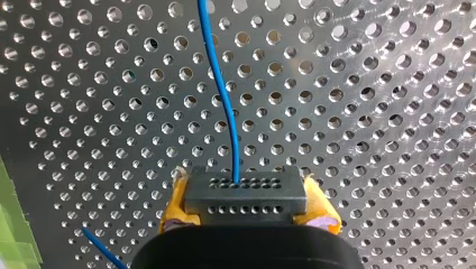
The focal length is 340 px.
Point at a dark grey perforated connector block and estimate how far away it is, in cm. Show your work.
Location: (262, 201)
Endpoints: (185, 196), (304, 196)
Span in the image = 304 - 185 = 119 px
Actual span ~ 3.9 cm
Distance from the camera = focal length * actual span / span in the image = 340 * 3.9 / 119 = 11.1 cm
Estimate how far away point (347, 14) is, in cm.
20.4
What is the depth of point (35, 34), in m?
0.226
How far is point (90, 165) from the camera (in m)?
0.276
